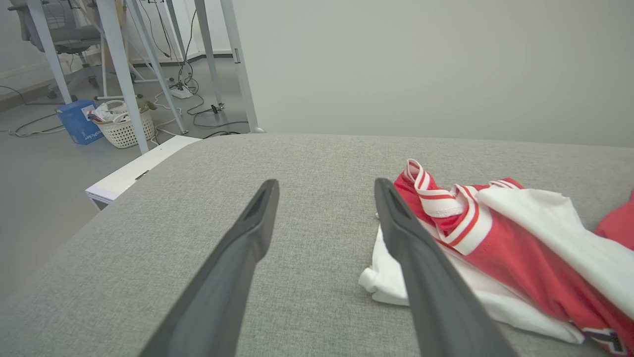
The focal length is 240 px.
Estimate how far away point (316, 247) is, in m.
0.212
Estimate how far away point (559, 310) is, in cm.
13.8
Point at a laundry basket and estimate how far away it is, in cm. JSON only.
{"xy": [117, 132], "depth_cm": 111.4}
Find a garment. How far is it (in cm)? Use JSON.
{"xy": [494, 243], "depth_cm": 16.7}
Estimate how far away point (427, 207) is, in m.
0.201
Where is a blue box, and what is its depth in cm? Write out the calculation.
Pixel: (84, 132)
Edge pixels: (73, 102), (88, 142)
Apparent size = √((88 - 73)² + (142 - 102)²) = 43 px
Physical size ≈ 20.9 cm
Distance from the camera = focal length · physical size / apparent size = 240 · 20.9 / 43 = 116.7 cm
